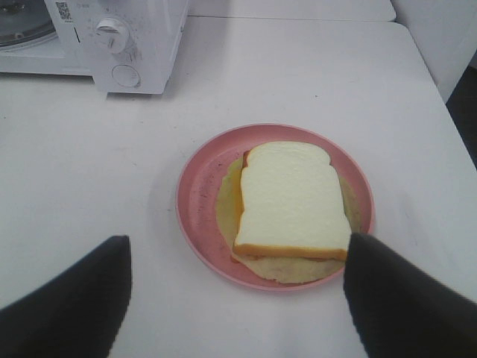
### The pink plate seen at (x=196, y=198), relative to the gripper: left side or right side?
left

### How much reach is still needed along the approach axis to get level with the pink plate seen at (x=196, y=198) (m)?
About 0.276 m, forward only.

### The sandwich seen at (x=291, y=201): how far in front of the fingers, along the direction the hand points (m)?
0.224 m ahead.

### Left or right of the gripper: the sandwich seen at (x=291, y=201)?
It's right for the sandwich seen at (x=291, y=201).

